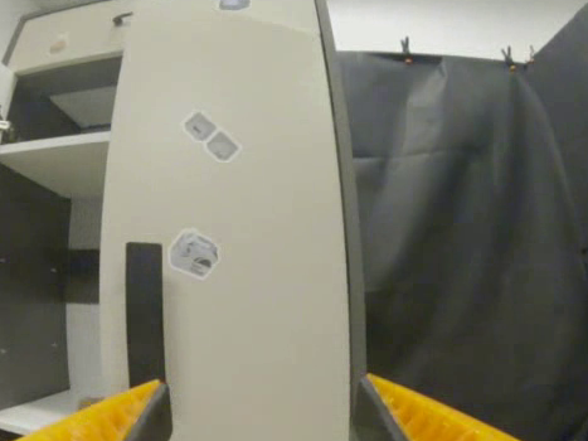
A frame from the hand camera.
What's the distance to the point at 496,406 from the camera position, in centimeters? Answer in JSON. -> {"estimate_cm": 89}
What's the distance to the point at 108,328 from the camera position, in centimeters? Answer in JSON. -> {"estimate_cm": 37}
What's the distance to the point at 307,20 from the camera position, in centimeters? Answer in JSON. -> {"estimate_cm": 53}
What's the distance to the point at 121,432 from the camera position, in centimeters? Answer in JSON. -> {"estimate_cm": 10}
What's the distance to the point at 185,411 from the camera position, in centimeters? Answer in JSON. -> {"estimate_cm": 36}
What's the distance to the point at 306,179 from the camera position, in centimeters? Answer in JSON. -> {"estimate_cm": 45}
